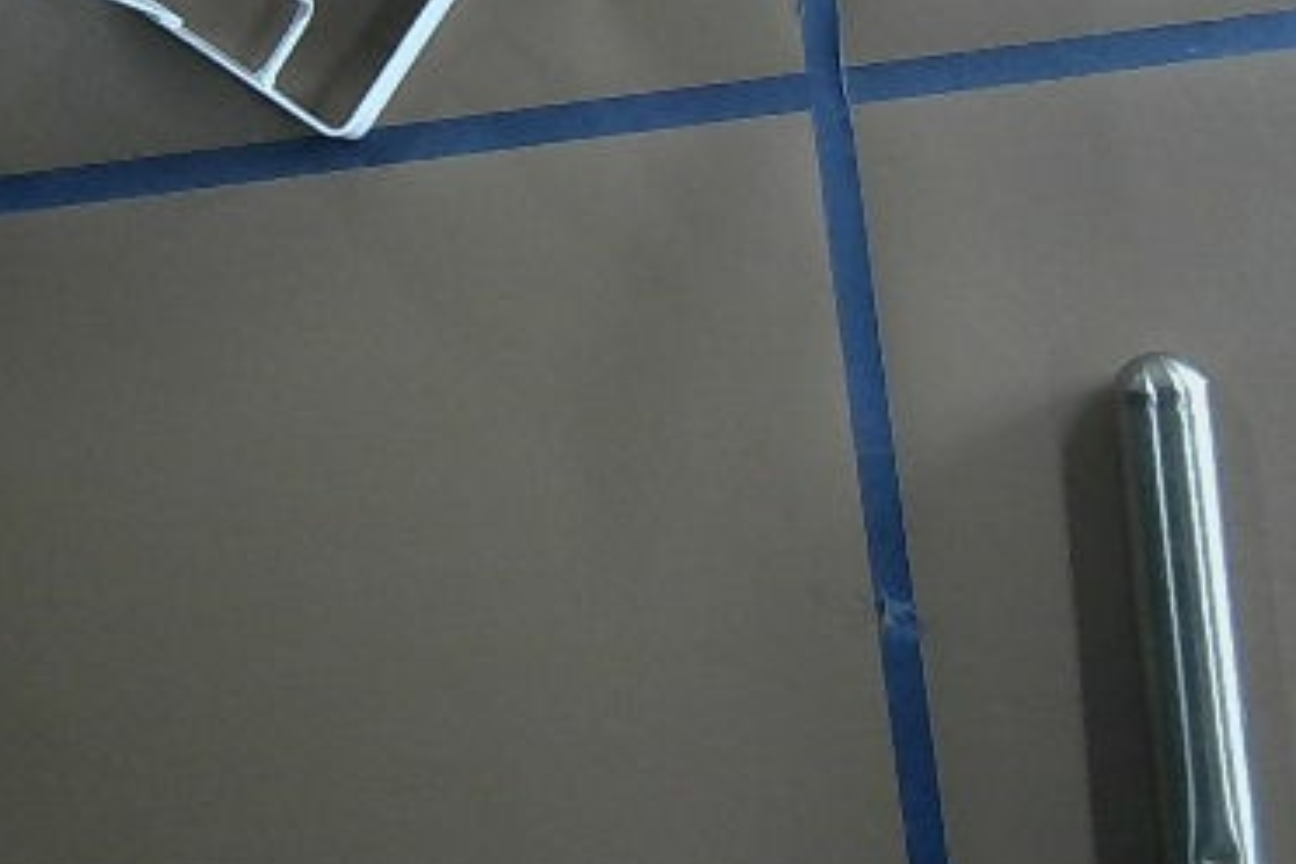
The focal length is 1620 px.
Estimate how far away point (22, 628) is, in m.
0.41
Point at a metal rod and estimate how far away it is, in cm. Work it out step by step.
Location: (1172, 458)
Opposite edges: (1155, 696), (1242, 686)
Size in the image = √((1242 - 1155)² + (696 - 686)²) = 88 px
Physical size ≈ 2.0 cm
Distance = focal length × physical size / size in the image = 1620 × 2.0 / 88 = 36.8 cm
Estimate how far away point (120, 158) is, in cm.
41.9
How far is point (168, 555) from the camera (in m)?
0.41
